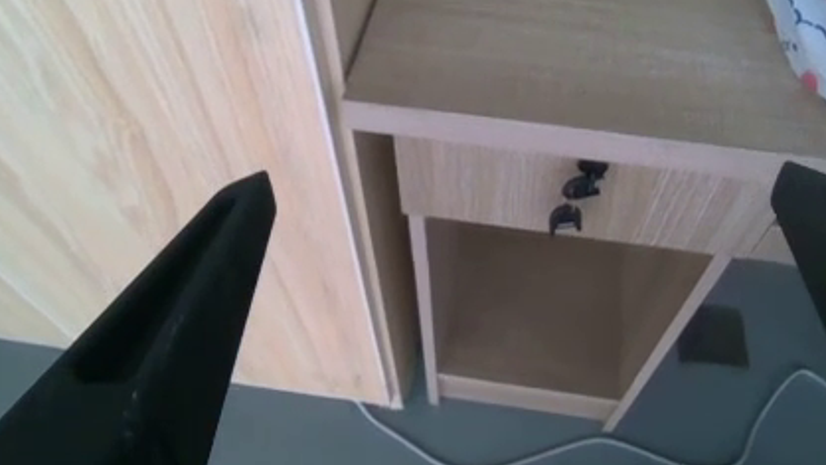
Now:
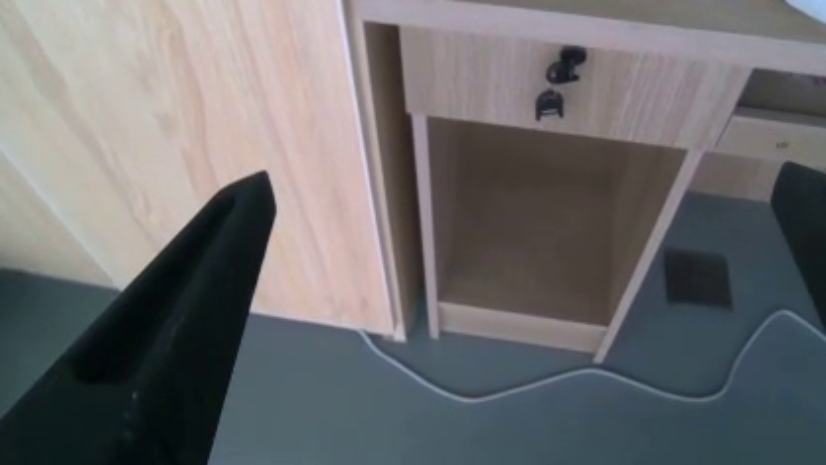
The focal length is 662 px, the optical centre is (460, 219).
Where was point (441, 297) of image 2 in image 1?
[441, 372]
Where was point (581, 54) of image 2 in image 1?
[602, 168]
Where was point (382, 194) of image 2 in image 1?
[375, 285]
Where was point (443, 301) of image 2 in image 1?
[443, 375]
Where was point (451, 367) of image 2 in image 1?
[451, 437]
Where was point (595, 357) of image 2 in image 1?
[605, 426]
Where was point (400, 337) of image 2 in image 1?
[397, 406]
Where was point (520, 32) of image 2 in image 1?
[533, 146]
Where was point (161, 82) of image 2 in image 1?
[124, 179]
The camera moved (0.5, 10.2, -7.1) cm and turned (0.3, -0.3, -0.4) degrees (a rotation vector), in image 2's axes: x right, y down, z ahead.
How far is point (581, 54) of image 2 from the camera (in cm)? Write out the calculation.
Same point in image 1: (602, 168)
Lens distortion: small
With the camera's turn undone = (602, 168) rotated by (-0.3, 0.3, 0.4) degrees = (606, 172)
Parallax in y = 172 - 54 = 118 px
Pixels from centre = 172 - 219 = -47 px
Depth = (focal length * move down - pixels from centre * move ahead) / parallax = (662 * 10.2 - (-47) * (-7.1)) / 118 = (6752.4 - 333.7) / 118 = 6418.7 / 118 = 54.4 cm
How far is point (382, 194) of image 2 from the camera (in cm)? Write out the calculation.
Same point in image 1: (375, 285)
Lens distortion: small
With the camera's turn undone = (375, 285) rotated by (-0.3, 0.3, 0.4) degrees = (378, 288)
Parallax in y = 288 - 194 = 94 px
Pixels from centre = 288 - 219 = 69 px
Depth = (focal length * move down - pixels from centre * move ahead) / parallax = (662 * 10.2 - 69 * (-7.1)) / 94 = (6752.4 - (-489.9)) / 94 = 7242.3 / 94 = 77.0 cm
